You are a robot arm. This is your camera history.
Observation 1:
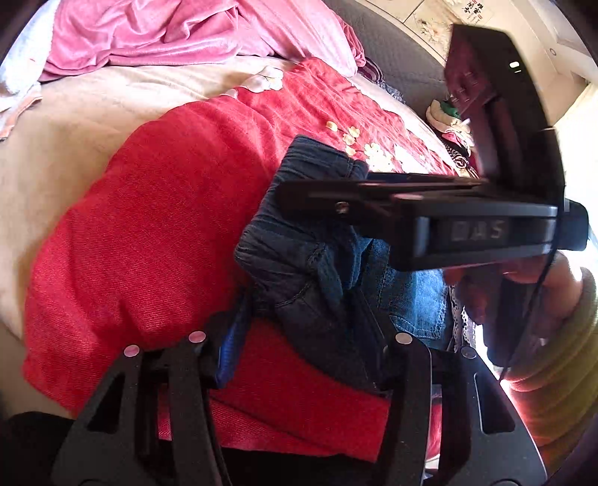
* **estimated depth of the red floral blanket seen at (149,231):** 8.9 cm.
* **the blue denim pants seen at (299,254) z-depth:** 9.1 cm.
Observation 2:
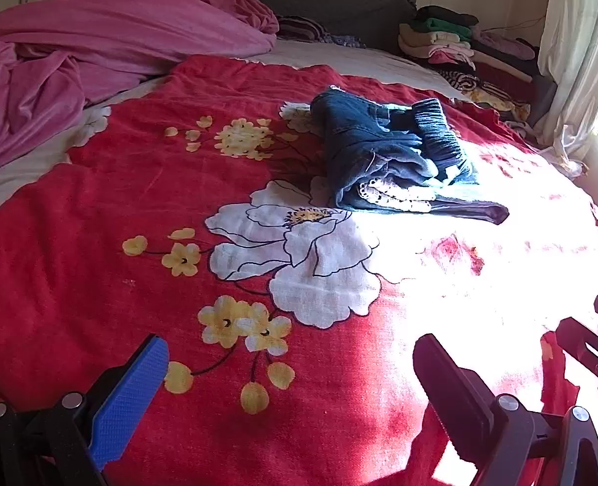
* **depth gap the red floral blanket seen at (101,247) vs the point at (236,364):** 3.1 cm.
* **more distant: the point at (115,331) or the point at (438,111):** The point at (438,111).
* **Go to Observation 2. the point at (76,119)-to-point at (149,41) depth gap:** 14.0 cm.
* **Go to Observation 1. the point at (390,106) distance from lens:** 94.3 cm.
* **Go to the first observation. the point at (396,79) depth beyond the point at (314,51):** 98.8 cm.
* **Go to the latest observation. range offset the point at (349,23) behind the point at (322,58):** 62.3 cm.
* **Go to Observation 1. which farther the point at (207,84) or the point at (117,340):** The point at (207,84).
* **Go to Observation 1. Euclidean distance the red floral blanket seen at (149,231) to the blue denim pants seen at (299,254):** 6.8 cm.
